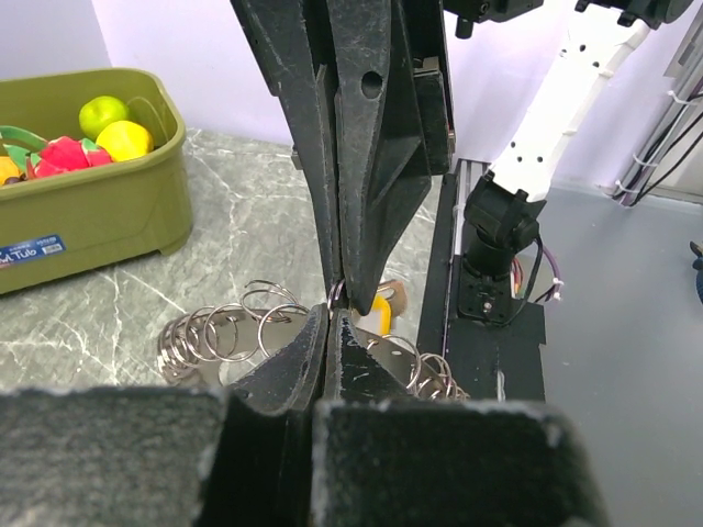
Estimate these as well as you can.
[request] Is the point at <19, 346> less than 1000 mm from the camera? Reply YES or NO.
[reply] YES
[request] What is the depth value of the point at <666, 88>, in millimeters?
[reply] Depth: 664 mm.
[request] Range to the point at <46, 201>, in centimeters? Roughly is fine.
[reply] About 45 cm.
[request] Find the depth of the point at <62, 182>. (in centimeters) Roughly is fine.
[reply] The depth is 44 cm.
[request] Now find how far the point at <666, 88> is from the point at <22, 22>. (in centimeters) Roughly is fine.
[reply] Looks like 101 cm.
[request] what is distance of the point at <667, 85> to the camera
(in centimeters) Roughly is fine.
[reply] Somewhere near 66 cm.
